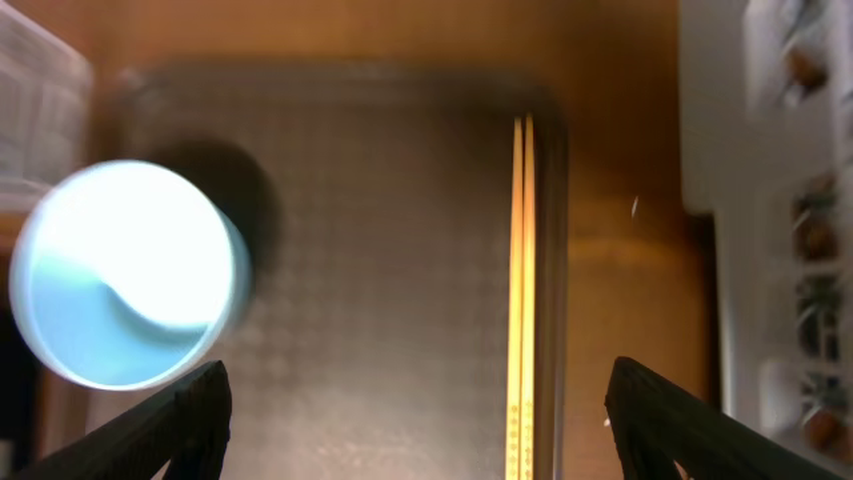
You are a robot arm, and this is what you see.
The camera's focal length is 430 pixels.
The light-blue cup: left or right of the hand?
A: right B: left
Answer:
B
How much further along its pointing direction must the tool tip go to reach the level of the light-blue cup?
A: 16 centimeters B: 11 centimeters
Answer:
A
